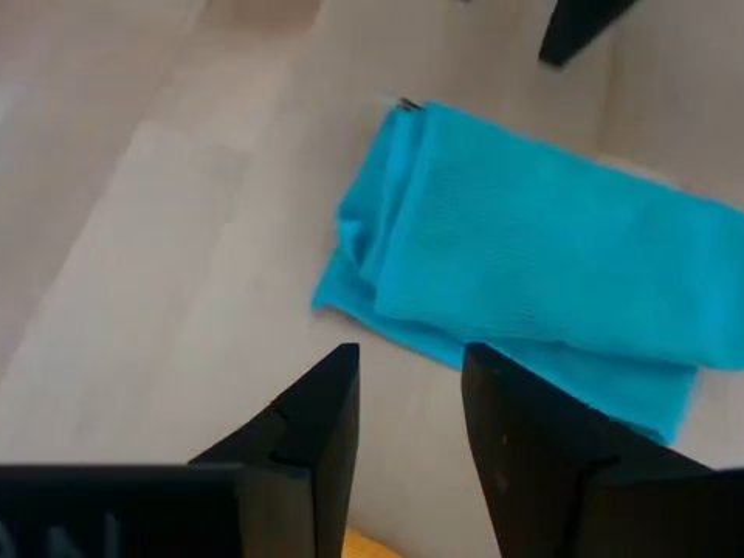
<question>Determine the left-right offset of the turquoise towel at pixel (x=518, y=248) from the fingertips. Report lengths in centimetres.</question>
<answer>About 4.4 centimetres to the right, I think.</answer>
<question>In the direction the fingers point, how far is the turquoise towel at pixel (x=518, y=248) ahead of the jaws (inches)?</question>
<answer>Roughly 2.9 inches.</answer>
